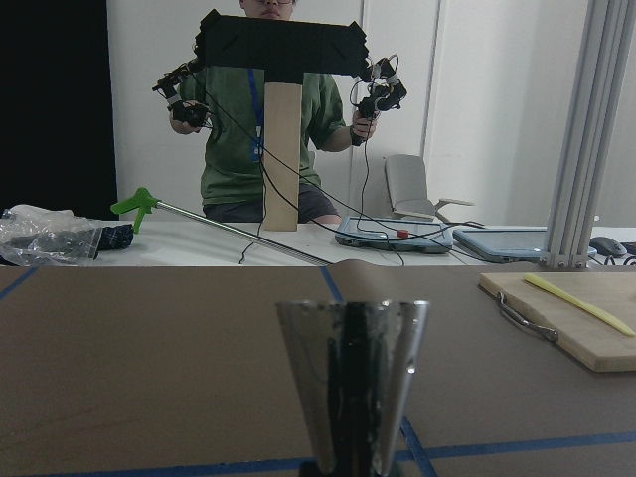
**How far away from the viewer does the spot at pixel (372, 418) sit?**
10.7 centimetres

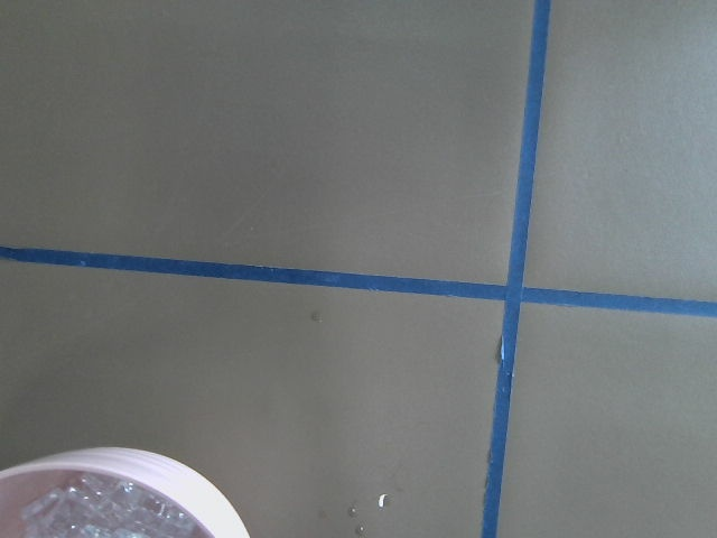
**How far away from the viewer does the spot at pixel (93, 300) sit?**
34.8 centimetres

